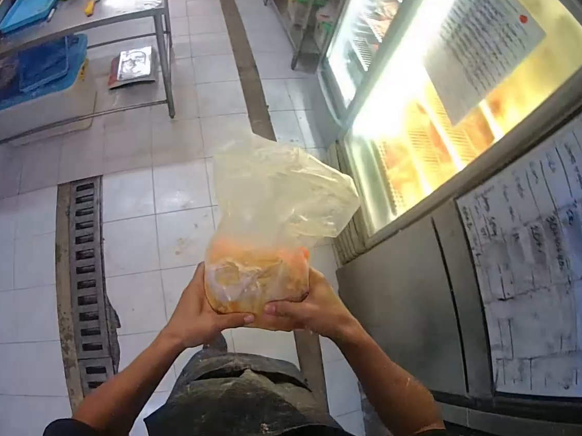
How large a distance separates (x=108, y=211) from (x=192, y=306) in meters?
1.311

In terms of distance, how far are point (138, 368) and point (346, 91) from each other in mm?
1576

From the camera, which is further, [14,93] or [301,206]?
[14,93]

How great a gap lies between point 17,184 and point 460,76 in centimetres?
208.0

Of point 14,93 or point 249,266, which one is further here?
point 14,93

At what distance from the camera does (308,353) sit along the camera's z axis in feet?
4.366

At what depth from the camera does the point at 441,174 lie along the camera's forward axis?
3.415ft

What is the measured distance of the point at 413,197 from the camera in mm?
1094

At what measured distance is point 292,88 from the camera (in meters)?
1.935

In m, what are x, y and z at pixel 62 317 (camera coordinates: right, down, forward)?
(-1.109, 0.474, 1.197)

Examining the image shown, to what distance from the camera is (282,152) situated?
369mm

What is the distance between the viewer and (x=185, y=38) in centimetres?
197.4

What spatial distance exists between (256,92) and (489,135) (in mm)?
1470

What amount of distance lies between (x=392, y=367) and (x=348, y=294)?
977mm

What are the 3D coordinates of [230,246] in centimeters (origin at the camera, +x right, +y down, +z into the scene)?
(-7.3, 3.4, 37.8)

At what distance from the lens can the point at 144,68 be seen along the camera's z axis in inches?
65.81

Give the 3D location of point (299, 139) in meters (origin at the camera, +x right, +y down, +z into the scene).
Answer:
(0.057, -0.457, 1.805)

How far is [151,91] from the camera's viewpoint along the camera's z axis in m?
1.744

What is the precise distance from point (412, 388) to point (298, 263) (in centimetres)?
25.1

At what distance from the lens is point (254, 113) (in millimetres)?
1848
